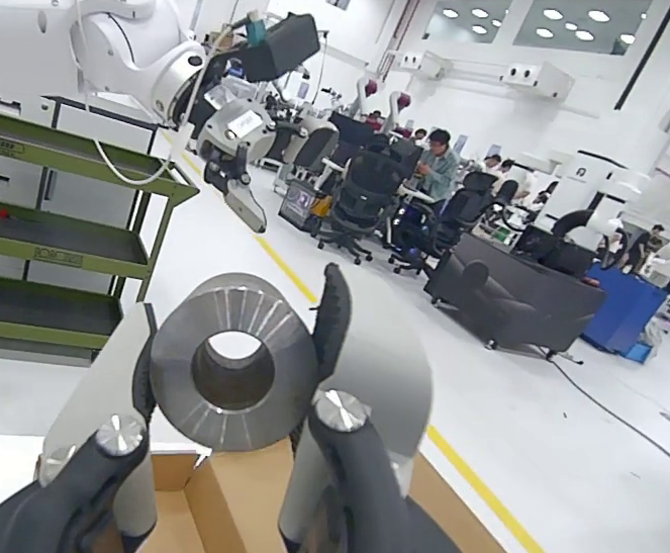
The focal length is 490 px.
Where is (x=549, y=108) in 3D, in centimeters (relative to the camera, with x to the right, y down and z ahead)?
(253.4, -202.8, 657.2)

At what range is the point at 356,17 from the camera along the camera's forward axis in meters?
6.736

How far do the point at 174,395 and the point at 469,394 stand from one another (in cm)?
258.4

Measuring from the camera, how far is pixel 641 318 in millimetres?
3846

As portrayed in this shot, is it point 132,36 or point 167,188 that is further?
point 167,188

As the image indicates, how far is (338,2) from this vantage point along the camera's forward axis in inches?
261.36

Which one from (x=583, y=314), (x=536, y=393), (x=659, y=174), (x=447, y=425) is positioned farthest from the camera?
(x=659, y=174)

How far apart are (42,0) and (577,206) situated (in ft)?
10.644

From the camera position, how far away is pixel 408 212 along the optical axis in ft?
13.941

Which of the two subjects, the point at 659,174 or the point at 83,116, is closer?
the point at 83,116

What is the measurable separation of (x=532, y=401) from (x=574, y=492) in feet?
2.252

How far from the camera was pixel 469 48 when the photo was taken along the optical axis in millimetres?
7086

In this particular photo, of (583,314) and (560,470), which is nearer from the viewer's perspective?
(560,470)

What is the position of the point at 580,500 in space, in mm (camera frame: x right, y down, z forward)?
(966, 890, 2081)

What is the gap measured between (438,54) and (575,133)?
2.106 meters

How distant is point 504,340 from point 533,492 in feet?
4.109

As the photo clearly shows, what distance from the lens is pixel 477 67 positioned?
7.026 m

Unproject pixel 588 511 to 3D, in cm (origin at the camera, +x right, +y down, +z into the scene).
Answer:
(98.2, 91.5, 204.6)

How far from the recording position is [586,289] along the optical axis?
318.3 centimetres

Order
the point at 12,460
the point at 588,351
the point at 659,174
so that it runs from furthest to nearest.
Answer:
the point at 659,174
the point at 588,351
the point at 12,460

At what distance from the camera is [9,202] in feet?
4.981

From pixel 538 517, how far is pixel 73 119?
216.8 cm

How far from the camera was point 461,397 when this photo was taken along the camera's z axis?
97.08 inches
